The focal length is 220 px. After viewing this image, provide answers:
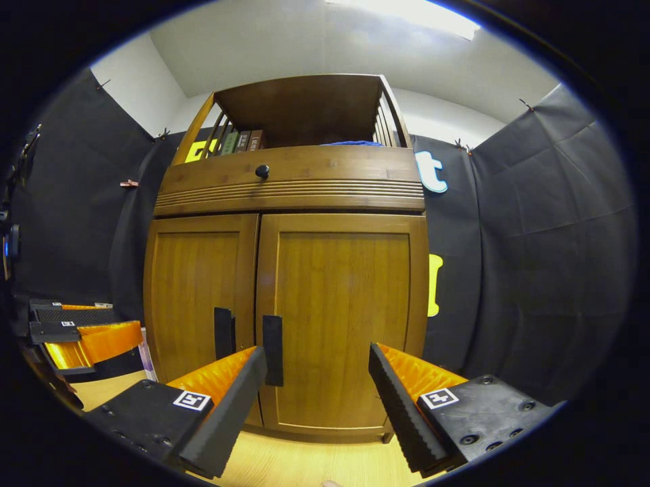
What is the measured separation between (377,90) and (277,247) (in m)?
0.69

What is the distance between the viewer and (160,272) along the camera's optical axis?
0.35 metres

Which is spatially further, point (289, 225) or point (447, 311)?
point (447, 311)

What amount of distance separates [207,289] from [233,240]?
11.3cm

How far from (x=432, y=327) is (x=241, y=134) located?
1.24 metres

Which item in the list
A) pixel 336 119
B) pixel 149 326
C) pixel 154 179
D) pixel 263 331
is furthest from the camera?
pixel 154 179

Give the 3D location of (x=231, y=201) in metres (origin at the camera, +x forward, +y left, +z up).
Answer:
(0.371, 0.173, 0.089)

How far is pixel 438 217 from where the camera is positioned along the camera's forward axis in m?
0.95

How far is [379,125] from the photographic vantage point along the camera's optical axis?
2.217ft

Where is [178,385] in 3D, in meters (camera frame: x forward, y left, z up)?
(0.069, 0.075, -0.083)

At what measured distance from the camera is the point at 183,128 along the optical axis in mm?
1354

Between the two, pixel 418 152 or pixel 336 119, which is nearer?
pixel 336 119

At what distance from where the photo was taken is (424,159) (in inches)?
39.22

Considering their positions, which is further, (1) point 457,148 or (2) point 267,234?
(1) point 457,148

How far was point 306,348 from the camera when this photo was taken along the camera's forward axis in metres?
0.31

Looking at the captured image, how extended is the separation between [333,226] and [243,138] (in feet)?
2.03

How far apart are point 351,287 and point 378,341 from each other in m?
0.11

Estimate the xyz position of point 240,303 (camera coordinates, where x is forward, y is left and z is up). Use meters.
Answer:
(0.333, 0.143, -0.115)

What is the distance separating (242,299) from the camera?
334 mm

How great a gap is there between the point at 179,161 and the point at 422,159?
108.8 centimetres

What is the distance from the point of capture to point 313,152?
0.39 meters

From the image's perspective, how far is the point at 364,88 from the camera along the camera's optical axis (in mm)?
557

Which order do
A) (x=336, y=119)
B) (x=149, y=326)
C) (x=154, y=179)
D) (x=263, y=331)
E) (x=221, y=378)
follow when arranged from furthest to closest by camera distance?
1. (x=154, y=179)
2. (x=336, y=119)
3. (x=149, y=326)
4. (x=263, y=331)
5. (x=221, y=378)
